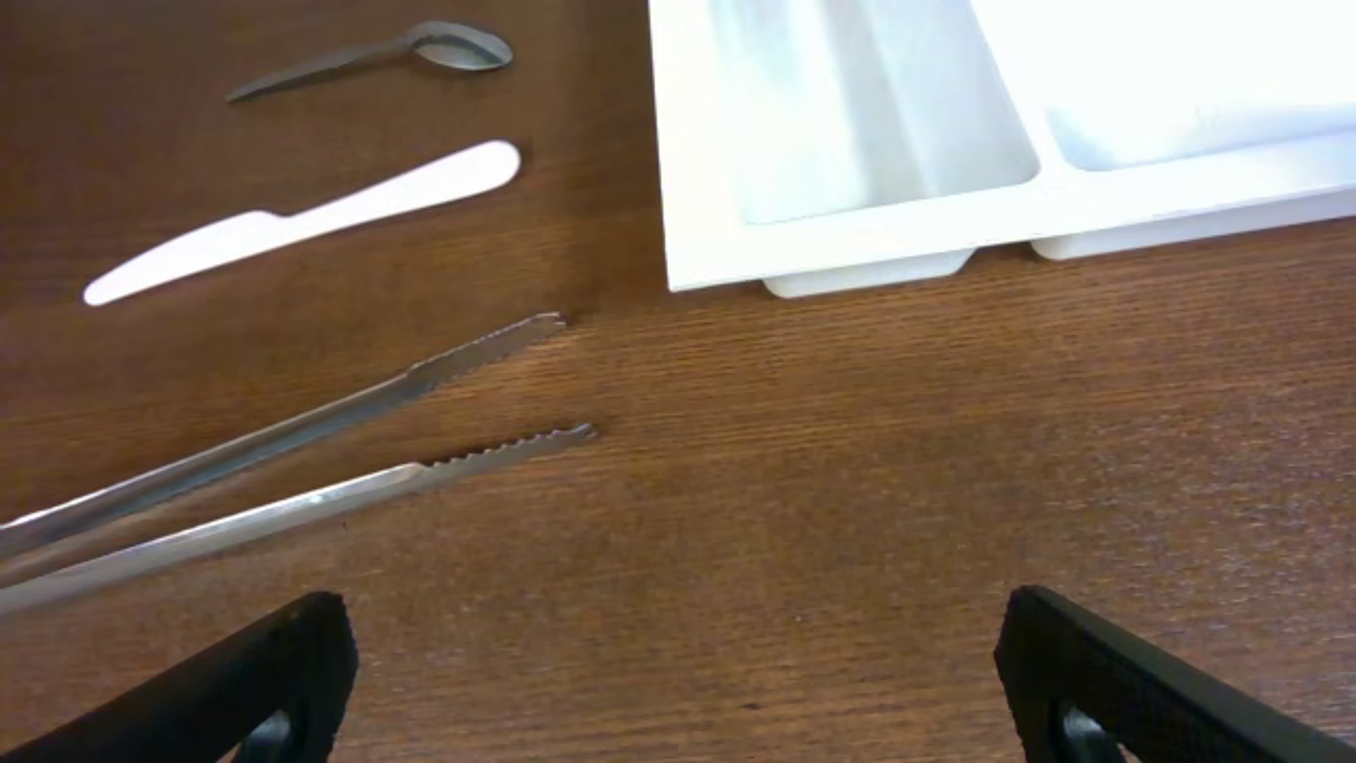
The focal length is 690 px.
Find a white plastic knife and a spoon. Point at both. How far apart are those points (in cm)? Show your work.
White plastic knife: pixel (469, 172), depth ≈ 25.6 cm
Spoon: pixel (462, 49), depth ≈ 28.8 cm
Difference across the image ≈ 6.3 cm
Depth difference = 28.8 - 25.6 = 3.2 cm
Distance = sqrt(difference across the image^2 + depth difference^2) = sqrt(6.3^2 + 3.2^2) = 7.1 cm
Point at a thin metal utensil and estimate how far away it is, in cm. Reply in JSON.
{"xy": [407, 477], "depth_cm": 20.3}
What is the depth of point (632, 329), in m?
0.21
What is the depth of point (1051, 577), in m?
0.16
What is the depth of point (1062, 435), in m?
0.18
